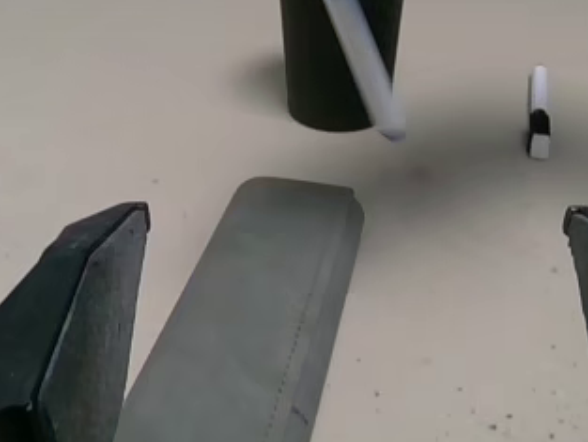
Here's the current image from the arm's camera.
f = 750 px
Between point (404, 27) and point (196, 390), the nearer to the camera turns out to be point (196, 390).
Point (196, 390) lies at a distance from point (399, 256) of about 123 millimeters.
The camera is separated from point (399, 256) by 322 millimeters.
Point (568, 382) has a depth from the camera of 263 millimeters.
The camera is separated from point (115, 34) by 534 millimeters.
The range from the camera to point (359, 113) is 404 millimeters.
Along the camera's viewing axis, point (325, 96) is 397 millimeters out.
